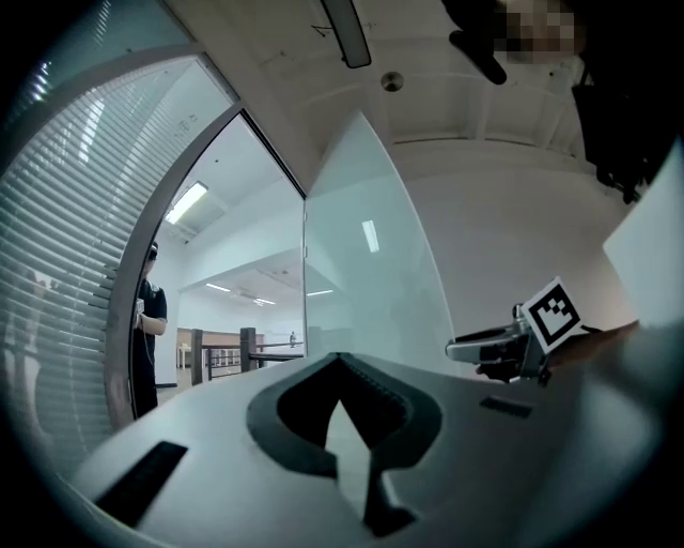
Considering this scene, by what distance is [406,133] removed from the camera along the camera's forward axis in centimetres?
181.6

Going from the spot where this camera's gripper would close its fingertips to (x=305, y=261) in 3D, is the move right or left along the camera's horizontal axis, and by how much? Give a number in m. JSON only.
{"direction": "left", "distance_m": 0.238}

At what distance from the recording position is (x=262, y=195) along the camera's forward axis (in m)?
2.444

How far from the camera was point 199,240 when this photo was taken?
2766 millimetres

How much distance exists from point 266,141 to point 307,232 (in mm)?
691

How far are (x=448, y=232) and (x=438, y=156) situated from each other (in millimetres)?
1264

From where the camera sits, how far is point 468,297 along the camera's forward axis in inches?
39.09

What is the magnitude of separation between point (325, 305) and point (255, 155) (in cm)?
254.0

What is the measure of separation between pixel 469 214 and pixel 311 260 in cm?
140.7

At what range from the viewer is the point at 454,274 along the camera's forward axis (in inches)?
42.17

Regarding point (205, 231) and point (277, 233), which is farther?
point (205, 231)

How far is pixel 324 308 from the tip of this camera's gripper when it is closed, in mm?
810

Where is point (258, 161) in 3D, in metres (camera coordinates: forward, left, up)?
(2.063, 1.277, 1.738)

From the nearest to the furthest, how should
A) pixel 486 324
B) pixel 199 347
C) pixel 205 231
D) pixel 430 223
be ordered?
pixel 486 324, pixel 430 223, pixel 199 347, pixel 205 231

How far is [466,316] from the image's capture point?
96.0 centimetres

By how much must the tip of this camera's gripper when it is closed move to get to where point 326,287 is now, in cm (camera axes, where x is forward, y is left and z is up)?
(82.1, 8.7, -3.4)

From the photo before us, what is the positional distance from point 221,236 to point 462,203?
347.9 centimetres

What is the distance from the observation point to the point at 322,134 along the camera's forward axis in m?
1.864

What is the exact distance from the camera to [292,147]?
3.848 ft

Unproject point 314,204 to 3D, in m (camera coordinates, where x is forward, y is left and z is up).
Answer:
(1.160, 0.191, 0.510)

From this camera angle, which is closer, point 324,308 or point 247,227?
point 324,308

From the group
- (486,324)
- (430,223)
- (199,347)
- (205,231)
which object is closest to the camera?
(486,324)

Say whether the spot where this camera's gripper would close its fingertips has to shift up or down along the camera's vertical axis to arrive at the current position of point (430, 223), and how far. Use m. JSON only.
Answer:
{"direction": "up", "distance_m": 0.476}

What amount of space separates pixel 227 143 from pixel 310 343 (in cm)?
281.3

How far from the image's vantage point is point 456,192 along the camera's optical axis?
125.5 centimetres

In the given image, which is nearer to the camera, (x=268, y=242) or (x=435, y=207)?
(x=435, y=207)

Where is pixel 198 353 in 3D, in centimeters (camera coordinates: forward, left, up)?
(194.0, 229.5, -132.1)
